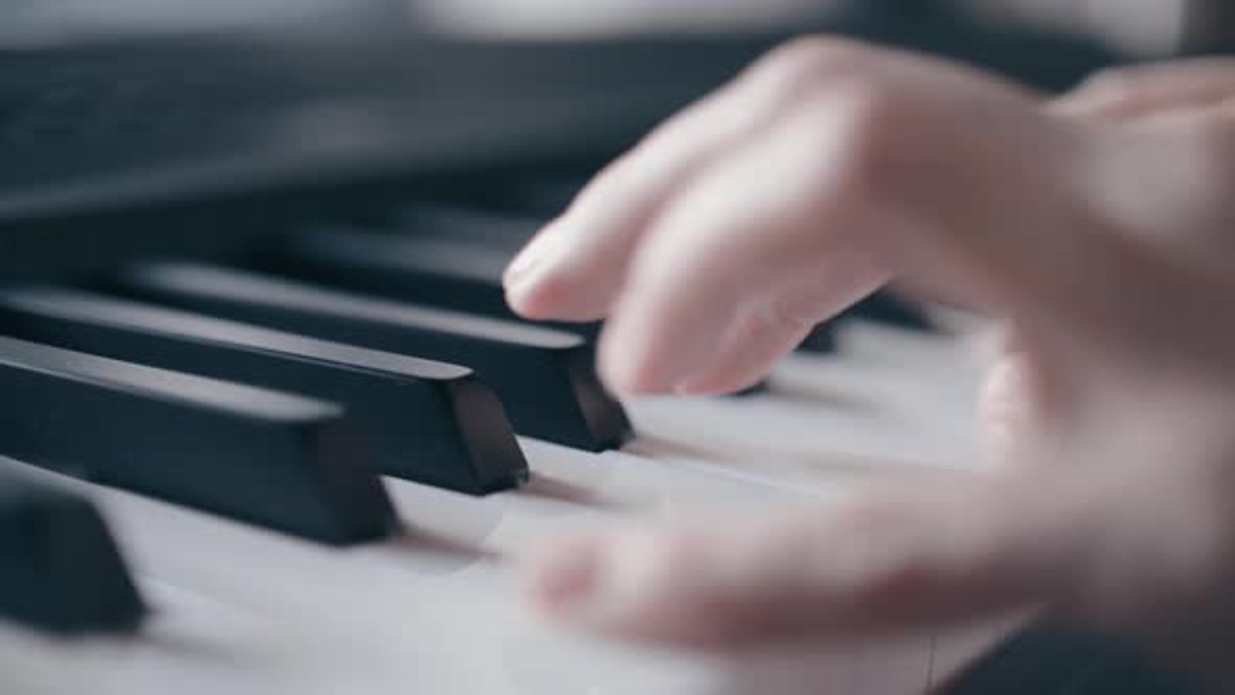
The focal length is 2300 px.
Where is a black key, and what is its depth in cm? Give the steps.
Location: (442, 335)
Endpoints: (128, 273), (622, 411)
Apparent span = √((622 − 128)² + (411 − 273)²) = 513 px
Real span ≈ 5.8 cm
Depth = focal length × real span / apparent span = 2300 × 5.8 / 513 = 26.0 cm
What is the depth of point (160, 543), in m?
0.21
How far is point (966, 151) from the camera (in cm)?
17.9
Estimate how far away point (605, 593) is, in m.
0.17
